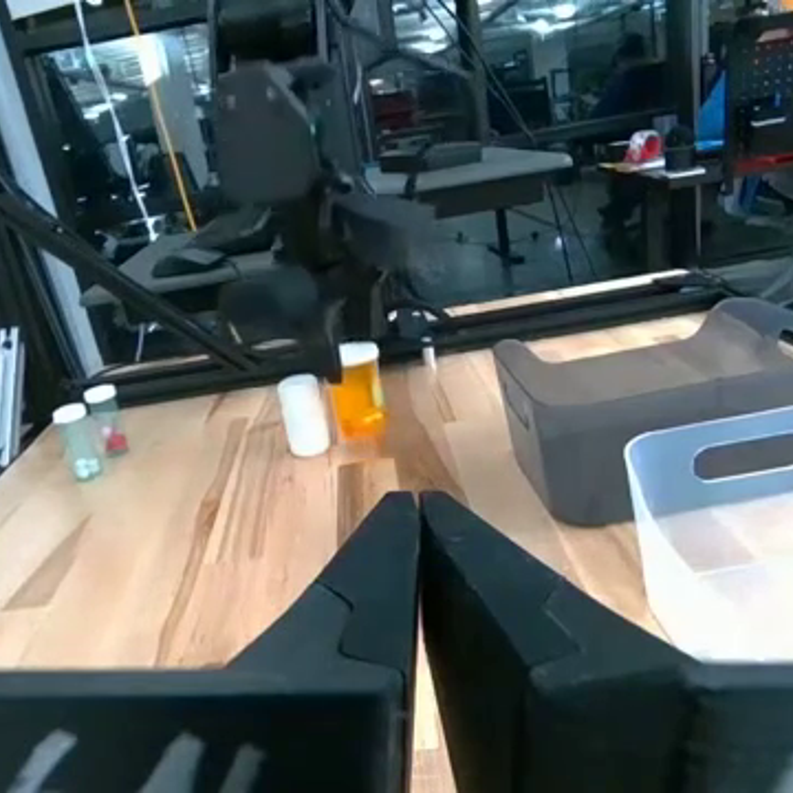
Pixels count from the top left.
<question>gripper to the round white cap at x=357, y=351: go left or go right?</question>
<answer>Compared with the jaws, the round white cap at x=357, y=351 is off to the left.</answer>
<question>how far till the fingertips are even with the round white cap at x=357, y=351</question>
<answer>In the pointing direction, the distance still to close between the jaws and the round white cap at x=357, y=351 is 42.4 centimeters.</answer>
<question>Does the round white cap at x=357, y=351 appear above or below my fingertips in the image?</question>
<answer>The round white cap at x=357, y=351 appears above the fingertips in the image.</answer>
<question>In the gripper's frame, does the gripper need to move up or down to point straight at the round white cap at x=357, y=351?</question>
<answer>For pointing at the round white cap at x=357, y=351, the required vertical shift in the tool frame is down.</answer>
